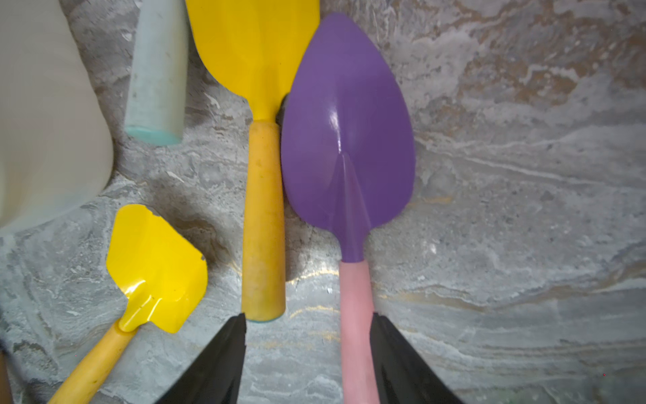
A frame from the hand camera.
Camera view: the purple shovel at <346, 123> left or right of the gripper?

Should be right.

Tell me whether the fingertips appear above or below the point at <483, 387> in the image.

The fingertips appear above the point at <483, 387> in the image.

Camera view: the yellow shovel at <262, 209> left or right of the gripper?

Should be left.

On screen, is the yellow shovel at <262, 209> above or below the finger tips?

The yellow shovel at <262, 209> appears above the finger tips in the shot.

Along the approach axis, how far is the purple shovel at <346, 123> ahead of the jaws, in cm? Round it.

6 cm from the fingertips.

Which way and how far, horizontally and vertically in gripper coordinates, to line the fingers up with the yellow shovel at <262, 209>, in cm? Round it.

It's 3 cm to the left and 3 cm up.

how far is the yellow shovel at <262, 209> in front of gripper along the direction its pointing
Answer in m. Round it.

Estimated 0.05 m.

